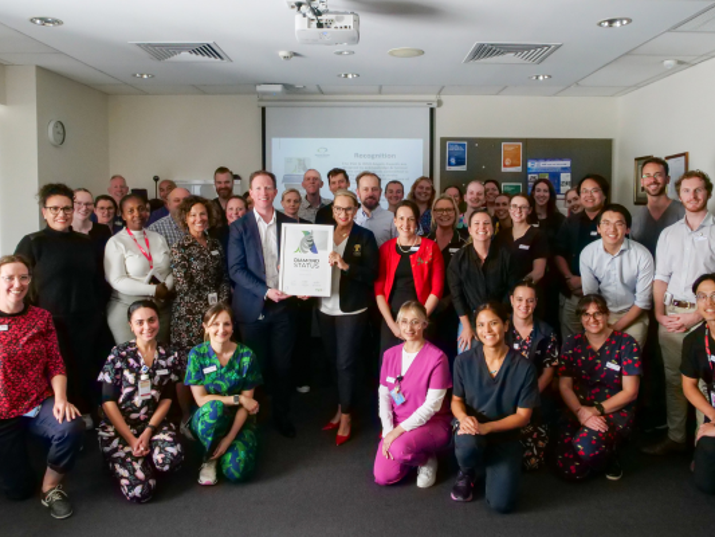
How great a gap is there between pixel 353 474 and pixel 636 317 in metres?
1.97

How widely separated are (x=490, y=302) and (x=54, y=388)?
2.30 meters

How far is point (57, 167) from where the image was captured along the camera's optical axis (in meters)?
5.66

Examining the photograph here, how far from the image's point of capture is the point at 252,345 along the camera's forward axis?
3.61 meters

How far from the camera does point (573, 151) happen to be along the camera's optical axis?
666cm

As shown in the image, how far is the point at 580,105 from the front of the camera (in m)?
6.65

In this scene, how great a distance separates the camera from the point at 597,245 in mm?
3617

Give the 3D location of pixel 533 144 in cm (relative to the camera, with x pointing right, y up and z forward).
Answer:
(208, 147, 667)

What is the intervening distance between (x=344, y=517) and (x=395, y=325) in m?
1.18

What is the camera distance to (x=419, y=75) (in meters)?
5.59

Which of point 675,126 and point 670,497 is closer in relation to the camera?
point 670,497

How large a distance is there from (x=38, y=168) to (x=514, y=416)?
15.7 ft

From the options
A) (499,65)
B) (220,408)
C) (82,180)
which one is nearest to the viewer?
(220,408)

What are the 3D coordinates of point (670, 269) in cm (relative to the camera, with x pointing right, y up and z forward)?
(191, 0, 343)

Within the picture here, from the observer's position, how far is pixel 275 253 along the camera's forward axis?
11.8ft

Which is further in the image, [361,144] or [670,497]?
[361,144]

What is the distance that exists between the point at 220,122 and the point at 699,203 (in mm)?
5210

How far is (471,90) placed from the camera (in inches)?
250

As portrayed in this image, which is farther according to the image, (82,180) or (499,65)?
(82,180)

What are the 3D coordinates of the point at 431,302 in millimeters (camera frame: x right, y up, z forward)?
(460, -213, 3536)

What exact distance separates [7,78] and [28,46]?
92 centimetres

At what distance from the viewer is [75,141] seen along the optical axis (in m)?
6.06

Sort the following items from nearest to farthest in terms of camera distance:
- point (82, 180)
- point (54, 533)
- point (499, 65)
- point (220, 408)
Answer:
1. point (54, 533)
2. point (220, 408)
3. point (499, 65)
4. point (82, 180)
